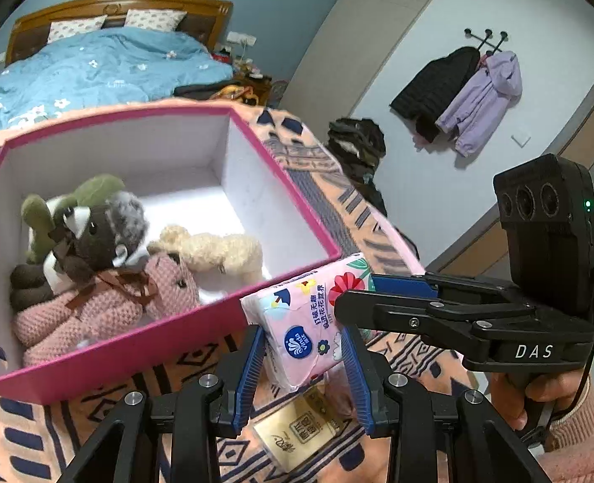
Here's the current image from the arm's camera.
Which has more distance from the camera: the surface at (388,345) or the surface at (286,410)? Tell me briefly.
the surface at (388,345)

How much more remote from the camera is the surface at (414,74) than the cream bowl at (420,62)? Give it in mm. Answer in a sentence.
I can't see the cream bowl here.

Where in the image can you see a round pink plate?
This photo doesn't show any round pink plate.

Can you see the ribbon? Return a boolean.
True

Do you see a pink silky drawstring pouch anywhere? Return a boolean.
False

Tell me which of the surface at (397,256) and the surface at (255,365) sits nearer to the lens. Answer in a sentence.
The surface at (255,365) sits closer.

